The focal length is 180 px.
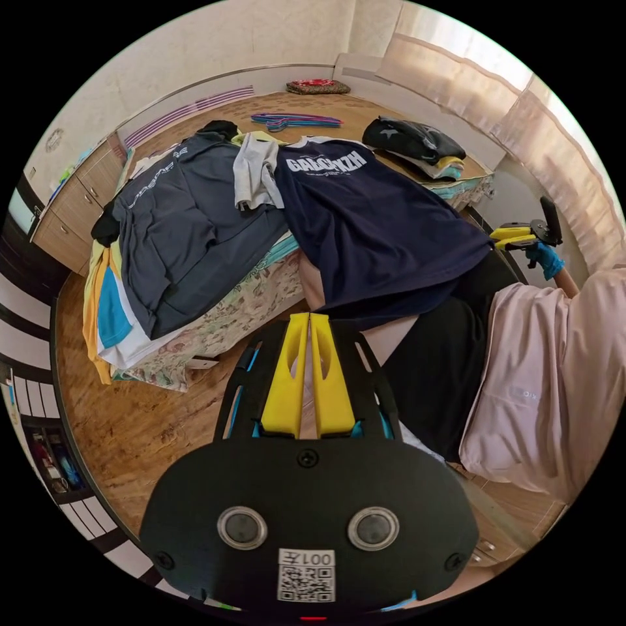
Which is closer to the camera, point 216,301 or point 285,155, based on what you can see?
point 216,301

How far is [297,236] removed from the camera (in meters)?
0.353

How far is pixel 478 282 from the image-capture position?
11.52 inches

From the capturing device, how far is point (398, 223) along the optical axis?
377 mm

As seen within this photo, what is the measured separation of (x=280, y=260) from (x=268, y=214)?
10.8cm

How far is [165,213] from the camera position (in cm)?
31.0

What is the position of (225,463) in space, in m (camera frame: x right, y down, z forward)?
(-0.028, 0.046, 0.042)

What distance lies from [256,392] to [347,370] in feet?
0.139

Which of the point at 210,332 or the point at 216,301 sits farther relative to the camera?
the point at 210,332

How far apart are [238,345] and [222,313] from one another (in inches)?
20.95

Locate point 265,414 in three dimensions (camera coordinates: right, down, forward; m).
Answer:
(-0.020, 0.038, 0.064)

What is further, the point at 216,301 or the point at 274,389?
the point at 216,301

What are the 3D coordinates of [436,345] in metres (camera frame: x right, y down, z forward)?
(0.180, 0.043, 0.236)

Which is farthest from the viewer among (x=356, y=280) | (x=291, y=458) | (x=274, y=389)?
(x=356, y=280)

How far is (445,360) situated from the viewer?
0.734 feet

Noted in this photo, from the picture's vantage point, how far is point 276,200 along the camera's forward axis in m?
0.350

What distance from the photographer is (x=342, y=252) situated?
0.338m

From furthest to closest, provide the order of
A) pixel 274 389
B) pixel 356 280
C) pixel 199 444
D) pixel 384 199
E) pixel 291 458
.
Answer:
pixel 199 444, pixel 384 199, pixel 356 280, pixel 274 389, pixel 291 458

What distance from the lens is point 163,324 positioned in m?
0.309

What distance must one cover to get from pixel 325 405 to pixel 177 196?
1.796 ft

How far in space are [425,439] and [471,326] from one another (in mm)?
235

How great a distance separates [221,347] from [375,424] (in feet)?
1.949

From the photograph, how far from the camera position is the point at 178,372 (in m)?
0.549
